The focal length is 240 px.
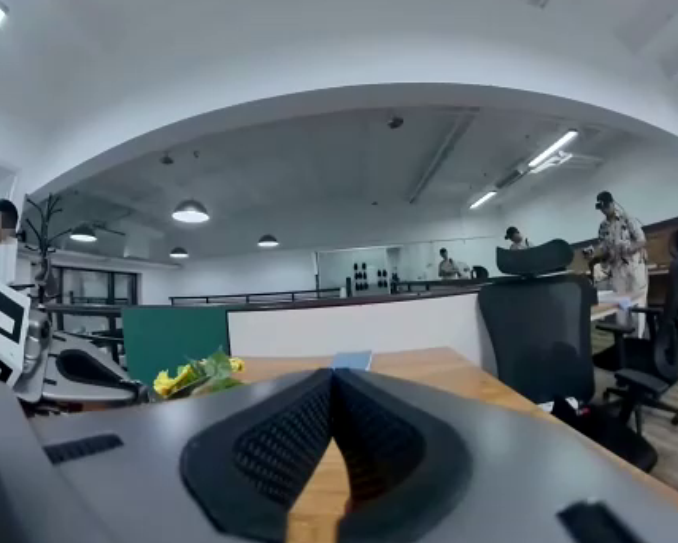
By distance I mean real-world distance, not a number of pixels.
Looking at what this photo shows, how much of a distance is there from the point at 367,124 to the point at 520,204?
4.38 m

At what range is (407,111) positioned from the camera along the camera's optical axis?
116.56 inches

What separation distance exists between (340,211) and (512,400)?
524.3 cm

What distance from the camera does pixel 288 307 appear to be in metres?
1.01

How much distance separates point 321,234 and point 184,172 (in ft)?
10.21

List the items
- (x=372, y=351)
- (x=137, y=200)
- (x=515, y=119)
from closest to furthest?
1. (x=372, y=351)
2. (x=515, y=119)
3. (x=137, y=200)

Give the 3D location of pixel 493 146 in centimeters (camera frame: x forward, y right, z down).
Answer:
(363.2, 285.0, -223.9)

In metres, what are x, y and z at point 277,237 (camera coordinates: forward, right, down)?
(5.441, -1.446, -0.791)

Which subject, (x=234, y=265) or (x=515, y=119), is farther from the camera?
(x=234, y=265)

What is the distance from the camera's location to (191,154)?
3.32 metres

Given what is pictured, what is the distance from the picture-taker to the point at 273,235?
17.787ft

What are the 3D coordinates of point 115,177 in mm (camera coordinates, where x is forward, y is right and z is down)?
(3291, -4228, -1707)

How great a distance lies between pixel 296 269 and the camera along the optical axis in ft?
17.44

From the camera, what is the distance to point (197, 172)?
388.4cm

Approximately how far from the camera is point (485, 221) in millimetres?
5148

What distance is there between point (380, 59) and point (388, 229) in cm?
431.5

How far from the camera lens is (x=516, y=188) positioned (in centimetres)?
461.2

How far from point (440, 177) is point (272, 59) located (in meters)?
4.61

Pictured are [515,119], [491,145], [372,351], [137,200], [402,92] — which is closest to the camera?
[372,351]

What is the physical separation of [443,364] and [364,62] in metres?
1.61

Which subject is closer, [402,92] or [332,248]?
[402,92]

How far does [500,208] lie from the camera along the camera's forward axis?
16.993 feet

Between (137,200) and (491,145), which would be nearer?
(491,145)
